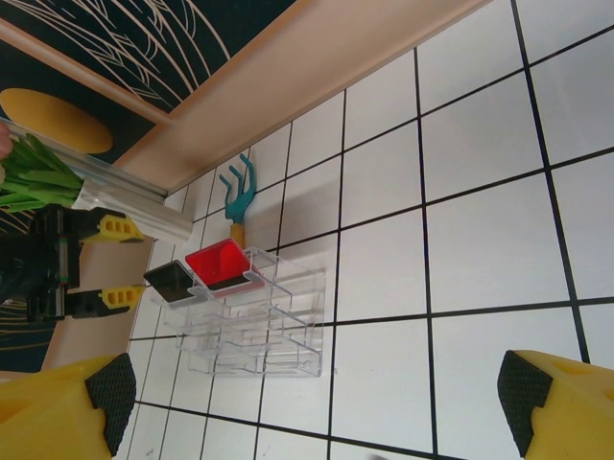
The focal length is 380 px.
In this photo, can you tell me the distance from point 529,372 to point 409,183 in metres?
0.297

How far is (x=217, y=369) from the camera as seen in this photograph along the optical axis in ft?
1.574

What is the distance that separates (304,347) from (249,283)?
9.0 cm

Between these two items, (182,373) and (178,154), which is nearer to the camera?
(182,373)

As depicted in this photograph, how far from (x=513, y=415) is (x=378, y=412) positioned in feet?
0.795

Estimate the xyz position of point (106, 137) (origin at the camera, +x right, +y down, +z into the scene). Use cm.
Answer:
(-37.1, -18.0, 69.9)

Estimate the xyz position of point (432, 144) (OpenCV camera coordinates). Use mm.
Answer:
(119, -85, 359)

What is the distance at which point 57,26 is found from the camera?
18.87 inches

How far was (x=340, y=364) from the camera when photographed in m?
0.350

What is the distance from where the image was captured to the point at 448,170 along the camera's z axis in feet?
1.104

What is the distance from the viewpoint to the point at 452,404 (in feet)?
0.883

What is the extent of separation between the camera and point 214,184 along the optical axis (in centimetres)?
66.9

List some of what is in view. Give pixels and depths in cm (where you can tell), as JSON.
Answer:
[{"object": "clear plastic stand", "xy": [254, 327]}, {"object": "small black tray", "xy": [171, 280], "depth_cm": 42.6}, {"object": "small red tray", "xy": [223, 264], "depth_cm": 36.5}, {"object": "teal toy rake", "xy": [238, 196], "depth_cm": 57.9}]

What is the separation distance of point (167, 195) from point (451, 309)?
73.1cm

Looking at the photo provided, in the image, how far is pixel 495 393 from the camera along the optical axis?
25.2 centimetres

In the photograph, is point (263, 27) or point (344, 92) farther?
point (344, 92)

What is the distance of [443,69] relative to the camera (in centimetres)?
37.9

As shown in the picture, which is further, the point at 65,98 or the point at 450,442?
the point at 65,98
